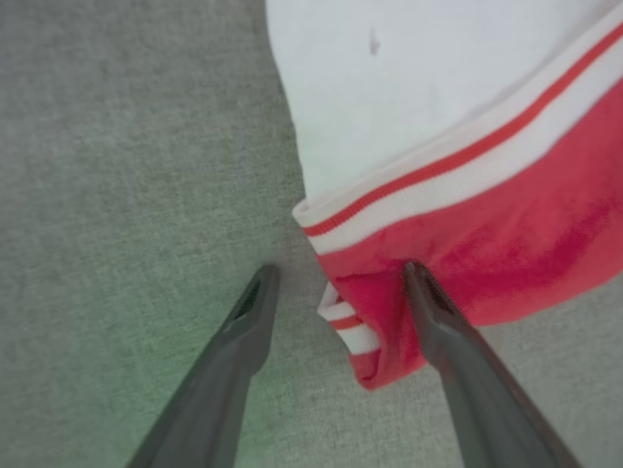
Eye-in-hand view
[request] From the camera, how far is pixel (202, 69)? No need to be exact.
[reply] 0.10 meters
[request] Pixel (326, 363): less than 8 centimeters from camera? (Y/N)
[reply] N
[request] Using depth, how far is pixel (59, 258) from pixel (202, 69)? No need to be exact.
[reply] 0.08 meters
